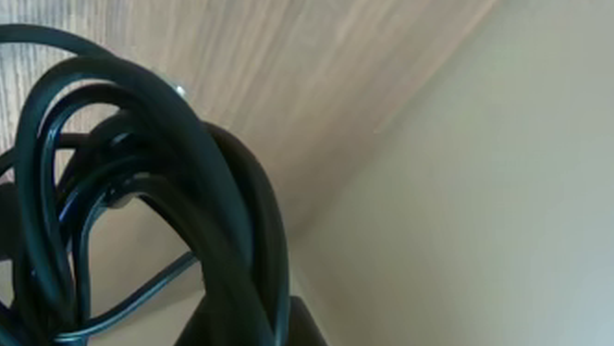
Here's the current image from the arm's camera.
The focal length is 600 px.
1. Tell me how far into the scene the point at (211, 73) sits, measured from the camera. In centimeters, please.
33 cm
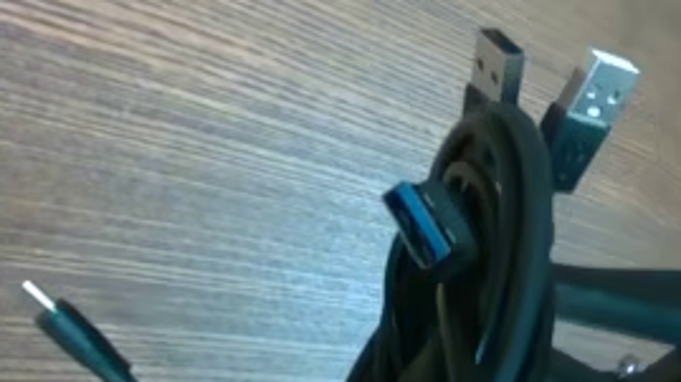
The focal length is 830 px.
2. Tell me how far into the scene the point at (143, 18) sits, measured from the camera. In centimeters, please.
26 cm
